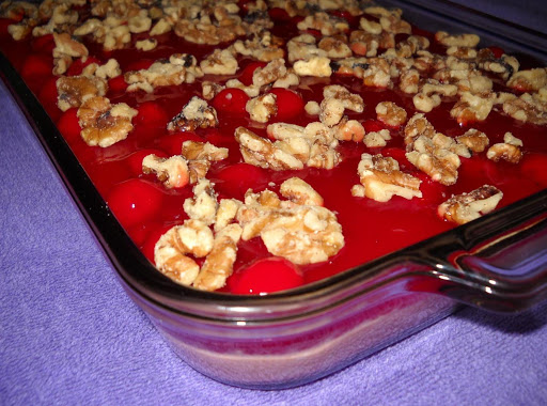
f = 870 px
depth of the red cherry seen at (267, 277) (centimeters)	21.6
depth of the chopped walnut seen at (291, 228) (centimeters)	23.1
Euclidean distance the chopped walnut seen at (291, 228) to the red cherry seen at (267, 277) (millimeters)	20
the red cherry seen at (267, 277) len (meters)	0.018
